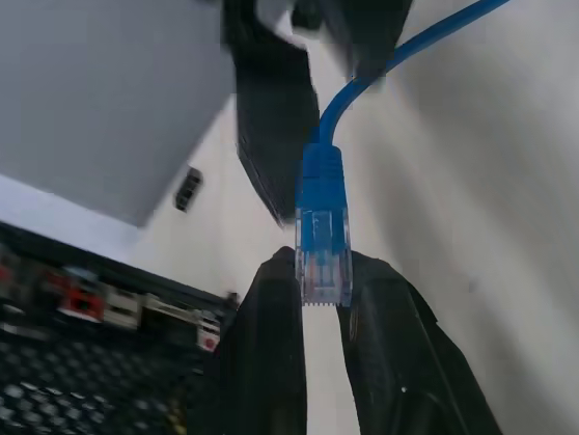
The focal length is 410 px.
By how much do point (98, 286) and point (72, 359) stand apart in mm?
54

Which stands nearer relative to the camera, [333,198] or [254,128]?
[333,198]

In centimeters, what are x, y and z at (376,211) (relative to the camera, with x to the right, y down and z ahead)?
(4.9, -0.3, 23.1)

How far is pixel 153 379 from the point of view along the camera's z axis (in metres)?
0.214

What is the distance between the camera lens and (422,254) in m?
0.190

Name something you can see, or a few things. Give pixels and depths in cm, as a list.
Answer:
- plug (323, 242): 8.1 cm

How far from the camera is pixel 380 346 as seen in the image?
6.6 centimetres

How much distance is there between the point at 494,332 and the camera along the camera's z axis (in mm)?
148

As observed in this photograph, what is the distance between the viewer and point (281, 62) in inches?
5.13

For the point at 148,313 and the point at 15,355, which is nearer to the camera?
the point at 15,355

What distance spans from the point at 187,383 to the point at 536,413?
0.169m

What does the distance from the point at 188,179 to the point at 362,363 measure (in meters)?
0.525

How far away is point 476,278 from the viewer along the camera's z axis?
16.2 cm

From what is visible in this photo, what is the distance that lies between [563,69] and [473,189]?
0.195 feet

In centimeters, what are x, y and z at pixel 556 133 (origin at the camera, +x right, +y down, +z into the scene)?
(10.4, -3.3, 16.0)

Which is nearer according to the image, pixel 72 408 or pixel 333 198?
pixel 333 198

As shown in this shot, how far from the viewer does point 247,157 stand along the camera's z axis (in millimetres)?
115

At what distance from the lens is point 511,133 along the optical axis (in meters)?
0.178
